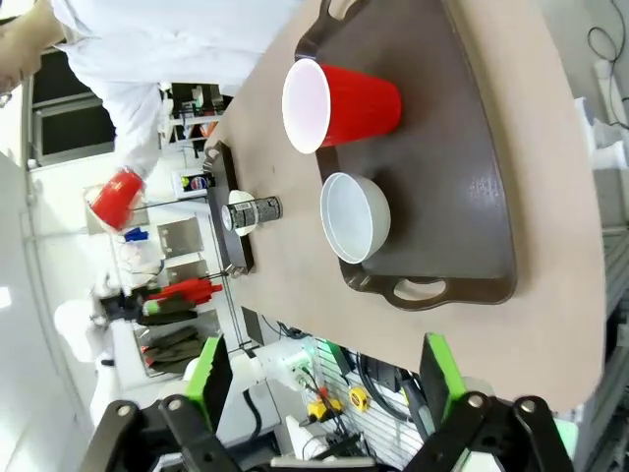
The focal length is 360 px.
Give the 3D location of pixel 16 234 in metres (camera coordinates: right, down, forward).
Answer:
(-3.624, -0.111, 3.164)

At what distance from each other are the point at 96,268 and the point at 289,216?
4.393 metres

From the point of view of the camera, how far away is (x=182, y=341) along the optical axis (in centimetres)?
416.7

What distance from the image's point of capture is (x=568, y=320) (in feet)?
0.849

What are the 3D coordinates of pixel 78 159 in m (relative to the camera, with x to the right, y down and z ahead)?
(-3.298, -1.148, 4.010)

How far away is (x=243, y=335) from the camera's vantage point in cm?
483.9

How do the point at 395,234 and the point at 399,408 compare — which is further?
the point at 399,408

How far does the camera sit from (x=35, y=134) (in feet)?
12.200

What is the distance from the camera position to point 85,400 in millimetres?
3728

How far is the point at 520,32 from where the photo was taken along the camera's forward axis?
9.29 inches

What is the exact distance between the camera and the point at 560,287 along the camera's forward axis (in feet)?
0.863

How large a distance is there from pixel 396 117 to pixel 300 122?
4.28 inches

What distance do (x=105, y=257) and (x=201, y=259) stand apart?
1.331 meters

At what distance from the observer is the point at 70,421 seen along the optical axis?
327.9 centimetres

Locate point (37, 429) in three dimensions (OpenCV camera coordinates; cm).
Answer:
(-293.3, 192.9, 250.0)

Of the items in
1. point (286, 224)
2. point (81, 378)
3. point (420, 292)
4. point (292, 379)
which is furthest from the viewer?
point (81, 378)

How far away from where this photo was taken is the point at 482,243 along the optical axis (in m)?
0.331

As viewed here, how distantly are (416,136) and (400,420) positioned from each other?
0.666 meters

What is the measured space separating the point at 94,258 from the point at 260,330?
2493 millimetres

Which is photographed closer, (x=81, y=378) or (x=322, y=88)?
(x=322, y=88)

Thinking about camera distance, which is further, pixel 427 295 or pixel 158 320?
pixel 158 320

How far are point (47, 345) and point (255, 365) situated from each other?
13.187 ft

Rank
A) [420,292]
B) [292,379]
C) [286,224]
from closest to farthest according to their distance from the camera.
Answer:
[420,292] → [286,224] → [292,379]
